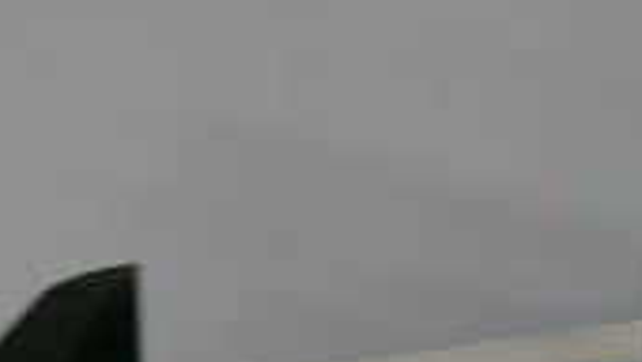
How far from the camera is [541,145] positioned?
0.235 m

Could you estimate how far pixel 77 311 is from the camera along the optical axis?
3.34 inches

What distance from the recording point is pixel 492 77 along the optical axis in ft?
0.827

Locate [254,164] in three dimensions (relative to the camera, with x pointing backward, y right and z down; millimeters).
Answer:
(-247, -20, -5)

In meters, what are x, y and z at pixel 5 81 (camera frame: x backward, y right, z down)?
(-0.285, -0.108, -0.034)

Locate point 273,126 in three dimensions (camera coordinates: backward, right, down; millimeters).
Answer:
(-255, -14, -16)

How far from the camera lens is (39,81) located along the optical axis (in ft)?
0.927

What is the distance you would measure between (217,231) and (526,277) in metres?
0.087

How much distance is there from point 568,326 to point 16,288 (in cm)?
15.3

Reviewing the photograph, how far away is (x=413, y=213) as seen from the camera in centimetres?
22.9

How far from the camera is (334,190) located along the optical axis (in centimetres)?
23.7

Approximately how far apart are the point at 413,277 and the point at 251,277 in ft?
0.146

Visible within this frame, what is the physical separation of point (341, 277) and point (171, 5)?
4.99 inches

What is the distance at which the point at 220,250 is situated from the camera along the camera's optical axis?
231mm

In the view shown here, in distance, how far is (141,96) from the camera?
270 millimetres

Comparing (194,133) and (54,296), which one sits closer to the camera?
(54,296)

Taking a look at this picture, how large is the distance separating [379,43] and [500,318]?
0.103m

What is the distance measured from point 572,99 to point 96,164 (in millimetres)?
145

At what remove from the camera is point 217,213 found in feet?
0.785
